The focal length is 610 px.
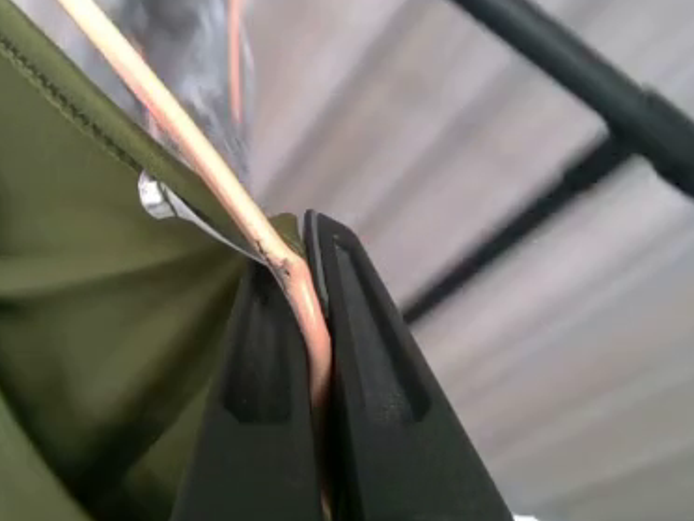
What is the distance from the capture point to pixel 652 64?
875 mm

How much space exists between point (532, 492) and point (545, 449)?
182mm

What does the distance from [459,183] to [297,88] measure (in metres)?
0.323

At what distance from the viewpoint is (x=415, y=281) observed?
47.93 inches

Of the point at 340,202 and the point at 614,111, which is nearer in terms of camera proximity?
the point at 614,111

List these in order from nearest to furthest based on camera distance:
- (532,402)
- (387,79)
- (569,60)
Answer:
(569,60), (387,79), (532,402)

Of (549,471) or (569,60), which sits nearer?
(569,60)

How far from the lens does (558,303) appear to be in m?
1.190

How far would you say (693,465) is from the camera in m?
1.375

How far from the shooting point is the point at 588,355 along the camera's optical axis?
1250mm

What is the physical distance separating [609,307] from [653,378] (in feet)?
0.635

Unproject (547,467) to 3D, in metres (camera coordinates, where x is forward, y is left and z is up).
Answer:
(1.503, -0.460, -0.483)

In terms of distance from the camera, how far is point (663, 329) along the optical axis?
1168 millimetres

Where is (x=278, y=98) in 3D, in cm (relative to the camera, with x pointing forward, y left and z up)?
(105.1, 12.2, 28.7)

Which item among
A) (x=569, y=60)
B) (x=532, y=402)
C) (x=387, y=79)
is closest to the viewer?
(x=569, y=60)

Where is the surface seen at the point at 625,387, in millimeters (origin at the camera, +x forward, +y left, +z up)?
(1279, -538, -247)

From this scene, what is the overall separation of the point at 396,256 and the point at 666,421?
0.637 metres

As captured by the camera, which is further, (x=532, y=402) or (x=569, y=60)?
(x=532, y=402)

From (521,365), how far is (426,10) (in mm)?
749

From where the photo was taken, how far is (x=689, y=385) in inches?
48.69

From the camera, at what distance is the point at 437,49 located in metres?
0.934

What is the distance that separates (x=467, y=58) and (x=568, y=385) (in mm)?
726

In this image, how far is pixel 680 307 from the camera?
1.130m
